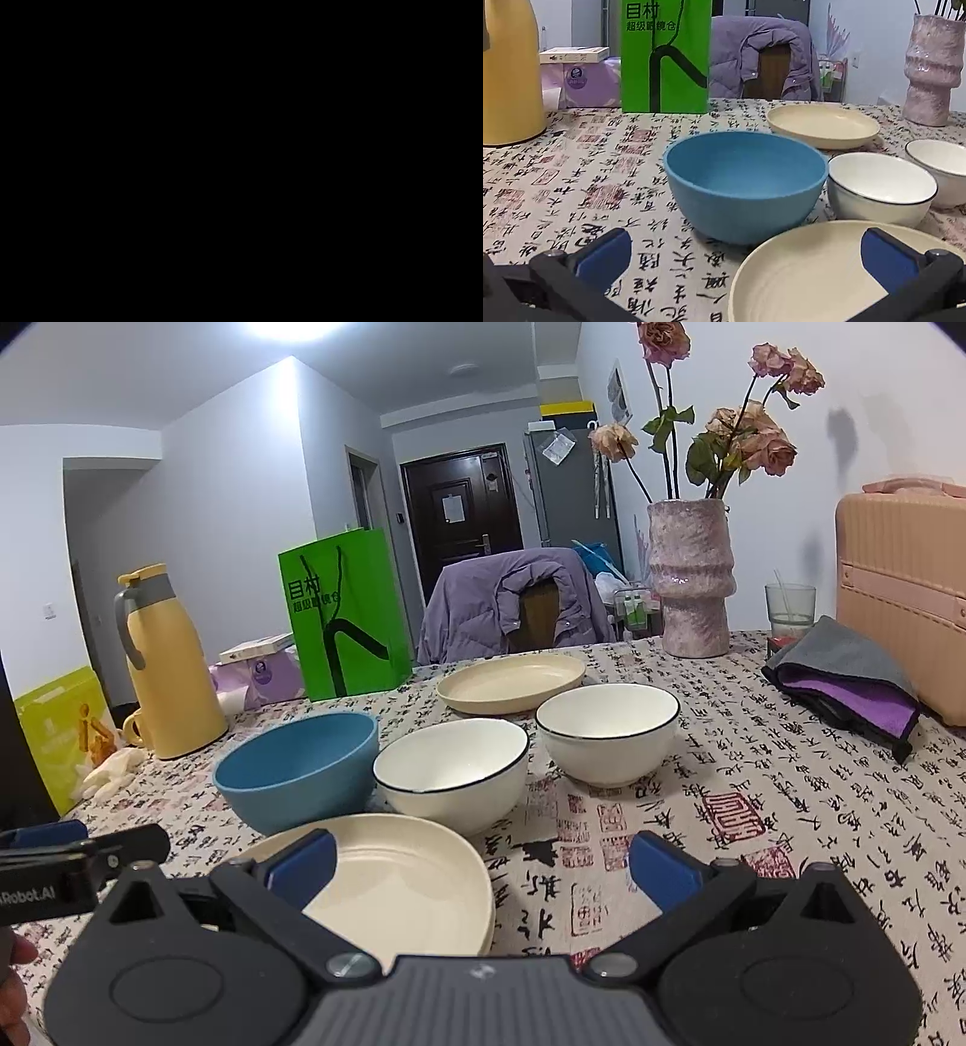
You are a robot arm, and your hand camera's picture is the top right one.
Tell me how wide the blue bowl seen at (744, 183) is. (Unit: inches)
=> 5 in
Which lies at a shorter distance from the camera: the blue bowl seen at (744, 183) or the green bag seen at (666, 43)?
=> the blue bowl
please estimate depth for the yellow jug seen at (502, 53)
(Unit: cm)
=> 46 cm
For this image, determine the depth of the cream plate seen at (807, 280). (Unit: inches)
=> 10 in
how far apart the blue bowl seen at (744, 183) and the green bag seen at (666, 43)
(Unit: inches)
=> 15 in
